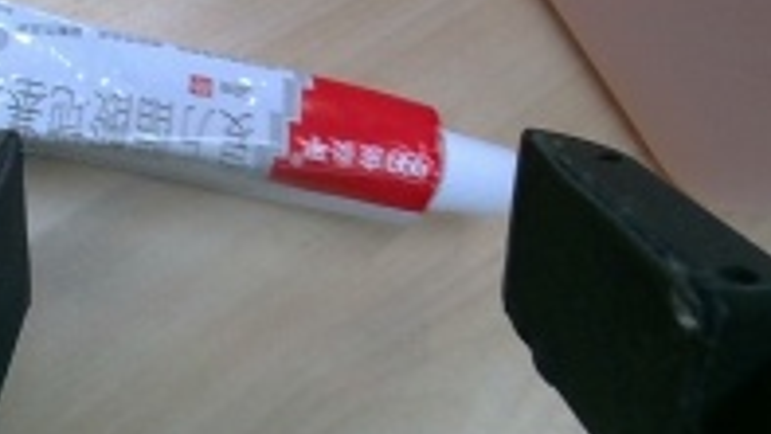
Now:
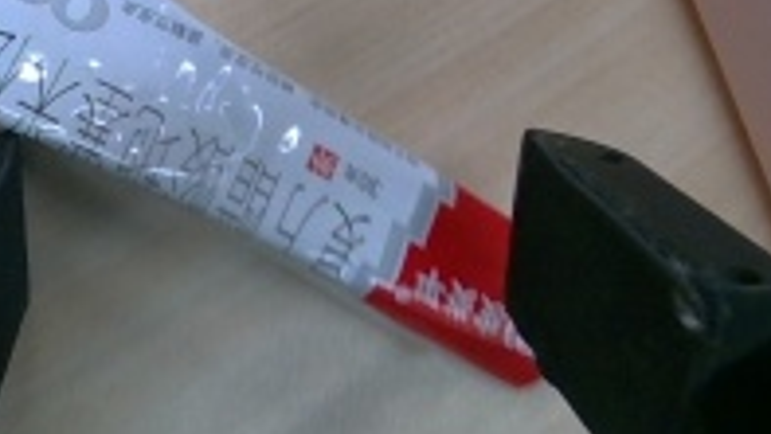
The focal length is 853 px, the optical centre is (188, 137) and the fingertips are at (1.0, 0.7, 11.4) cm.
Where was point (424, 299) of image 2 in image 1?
[314, 158]
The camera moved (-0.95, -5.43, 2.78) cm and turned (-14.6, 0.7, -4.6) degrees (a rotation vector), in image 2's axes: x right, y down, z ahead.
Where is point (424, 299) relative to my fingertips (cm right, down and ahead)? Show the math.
Match in image 1: (314, 158)
Lens distortion: small
Corrected for the turn = (314, 158) rotated by (14.6, -0.7, 4.6) degrees = (313, -52)
Shift in y = -52 - 299 = -351 px
Pixels from centre = -52 - 137 = -189 px
Depth = (focal length × move down - pixels from centre × move ahead) / shift = (853 × (-5.43) - (-189) × 2.78) / (-351) = (-4631.79 - (-525.42)) / (-351) = -4106.37 / (-351) = 11.7 cm
Right of the camera = (x - centre x) × depth / focal length = (424 - 188) × 11.7 / 853 = 3.2 cm
Down from the camera = (y - centre y) × depth / focal length = (299 - 137) × 11.7 / 853 = 2.2 cm
From the fingertips = (right, down, depth) - fingertips = (3.2, 2.2, 11.7) - (1.0, 0.7, 11.4) = (2.2, 1.5, 0.3) cm
Between the fingers? maybe
